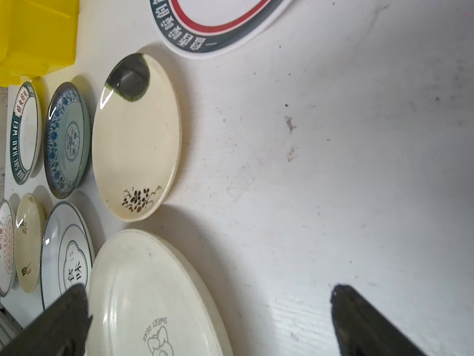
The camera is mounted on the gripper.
[INFO] EE-frame vertical error the cream bear plate seen at (156, 342): down: 17.8 cm
[INFO] the large cream plate seen at (137, 119) offset left or right: left: 7.0 cm
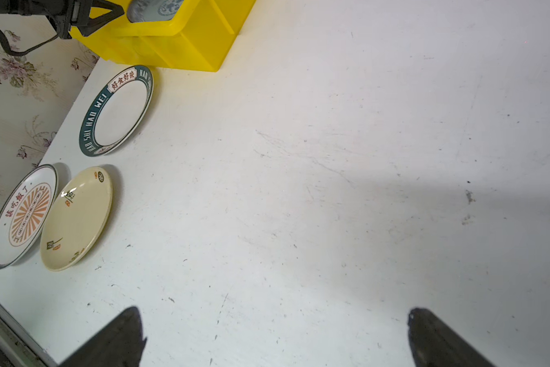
[INFO] EE-frame vertical error the yellow plastic bin seen at (187, 42): up: 5.9 cm
[INFO] the yellow plastic bin seen at (187, 42) offset left or right: left: 11.1 cm
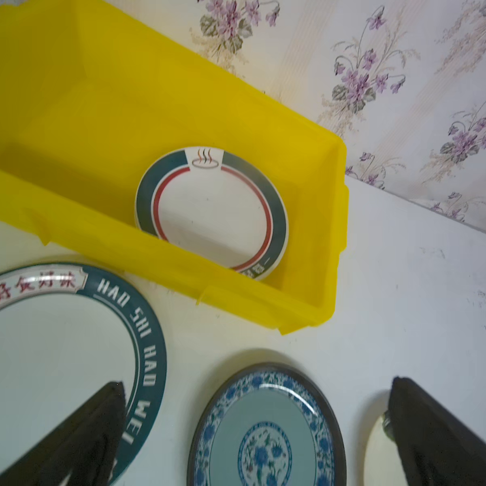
[INFO] EE-frame vertical error the teal patterned plate seen at (266, 439): down: 18.7 cm
[INFO] the yellow plastic bin seen at (28, 120) offset left or right: left: 25.3 cm
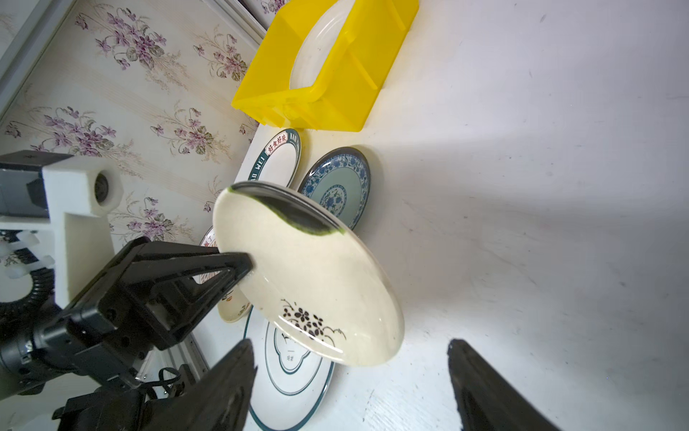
[INFO] EE-frame vertical error the yellow bin seen at (333, 105): up: 6.3 cm
[INFO] the cream plate seen at (317, 284) offset left or right: left: 2.1 cm
